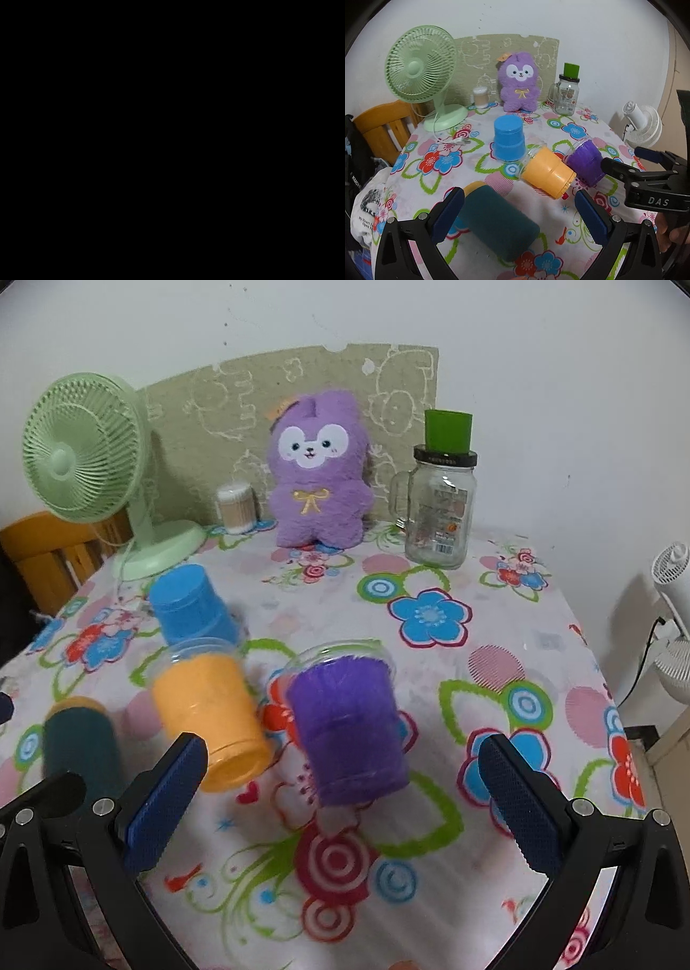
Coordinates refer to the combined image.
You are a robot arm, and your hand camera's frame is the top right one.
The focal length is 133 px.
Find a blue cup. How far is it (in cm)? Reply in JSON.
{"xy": [508, 140], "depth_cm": 23.7}
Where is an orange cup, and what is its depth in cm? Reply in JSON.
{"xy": [547, 172], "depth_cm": 19.1}
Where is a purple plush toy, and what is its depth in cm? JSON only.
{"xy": [518, 84], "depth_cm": 39.1}
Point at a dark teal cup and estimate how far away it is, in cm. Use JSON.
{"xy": [495, 222], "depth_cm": 13.5}
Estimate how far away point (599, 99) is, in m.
0.578
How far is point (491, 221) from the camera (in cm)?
13.5
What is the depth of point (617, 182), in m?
0.230
